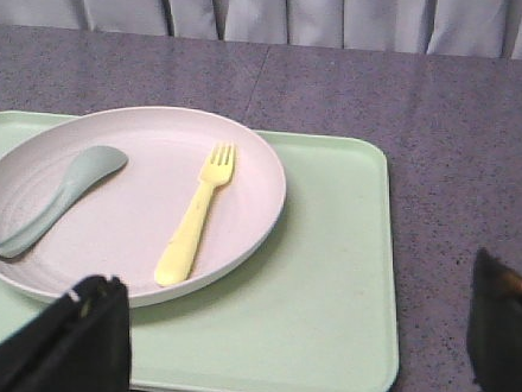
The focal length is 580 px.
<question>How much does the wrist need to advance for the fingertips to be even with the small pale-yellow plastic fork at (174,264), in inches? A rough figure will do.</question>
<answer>9 inches</answer>
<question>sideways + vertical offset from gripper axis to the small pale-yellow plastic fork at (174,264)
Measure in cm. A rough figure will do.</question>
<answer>left: 8 centimetres, down: 13 centimetres</answer>
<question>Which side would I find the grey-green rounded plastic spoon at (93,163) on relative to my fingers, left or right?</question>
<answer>left</answer>
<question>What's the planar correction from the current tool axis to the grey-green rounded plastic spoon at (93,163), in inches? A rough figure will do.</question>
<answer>left: 6 inches, down: 4 inches</answer>
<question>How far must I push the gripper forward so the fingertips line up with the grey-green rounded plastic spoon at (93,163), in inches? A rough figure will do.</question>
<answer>13 inches</answer>
